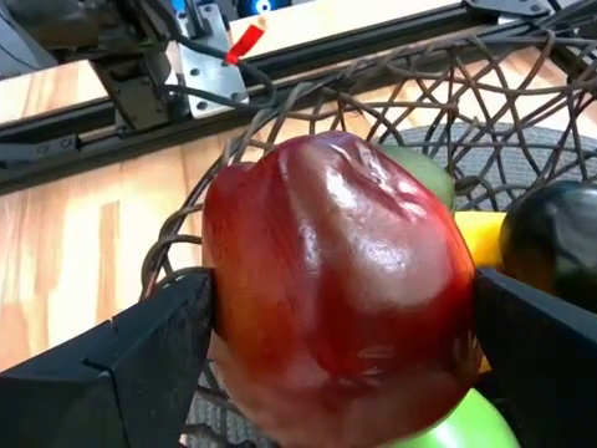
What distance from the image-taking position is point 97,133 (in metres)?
0.344

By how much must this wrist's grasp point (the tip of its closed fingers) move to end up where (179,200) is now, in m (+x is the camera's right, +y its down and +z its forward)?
(-0.107, -0.036, 0.210)

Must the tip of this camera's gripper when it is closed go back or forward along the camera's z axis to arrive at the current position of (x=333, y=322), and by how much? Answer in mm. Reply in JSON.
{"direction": "back", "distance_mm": 23}

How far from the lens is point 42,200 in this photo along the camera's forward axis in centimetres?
34.0

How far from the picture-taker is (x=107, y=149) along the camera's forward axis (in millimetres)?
340

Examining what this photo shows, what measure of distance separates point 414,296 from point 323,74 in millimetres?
316

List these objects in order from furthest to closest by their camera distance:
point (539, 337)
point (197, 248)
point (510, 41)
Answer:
point (510, 41), point (197, 248), point (539, 337)

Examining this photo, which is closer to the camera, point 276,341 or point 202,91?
point 276,341

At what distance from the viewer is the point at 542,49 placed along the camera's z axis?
1.156 feet

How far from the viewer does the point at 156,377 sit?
75 millimetres

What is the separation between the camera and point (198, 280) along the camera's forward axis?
97 millimetres

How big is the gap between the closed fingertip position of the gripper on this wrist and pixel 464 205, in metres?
0.170

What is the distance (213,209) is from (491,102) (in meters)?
0.301

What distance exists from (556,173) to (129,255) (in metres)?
0.297

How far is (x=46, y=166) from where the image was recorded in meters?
0.341

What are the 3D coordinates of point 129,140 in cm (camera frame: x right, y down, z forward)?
(-13.9, -6.9, 33.9)

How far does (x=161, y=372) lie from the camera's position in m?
0.077

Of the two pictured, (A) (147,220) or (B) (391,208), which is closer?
(B) (391,208)

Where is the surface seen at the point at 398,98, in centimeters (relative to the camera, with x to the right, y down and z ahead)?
(8.7, -10.9, 34.9)

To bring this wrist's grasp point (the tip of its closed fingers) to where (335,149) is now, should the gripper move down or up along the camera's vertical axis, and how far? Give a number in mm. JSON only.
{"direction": "up", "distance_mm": 36}

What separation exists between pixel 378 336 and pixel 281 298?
0.89 inches

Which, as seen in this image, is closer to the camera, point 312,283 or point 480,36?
point 312,283

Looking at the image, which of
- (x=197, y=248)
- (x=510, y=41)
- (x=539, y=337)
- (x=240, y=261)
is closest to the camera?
(x=539, y=337)

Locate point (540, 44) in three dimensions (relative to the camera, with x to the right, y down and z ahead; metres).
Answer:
(0.215, -0.160, 0.348)

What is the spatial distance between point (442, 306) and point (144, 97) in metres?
0.296

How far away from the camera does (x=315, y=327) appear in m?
0.087

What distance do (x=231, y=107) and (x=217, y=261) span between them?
25.7cm
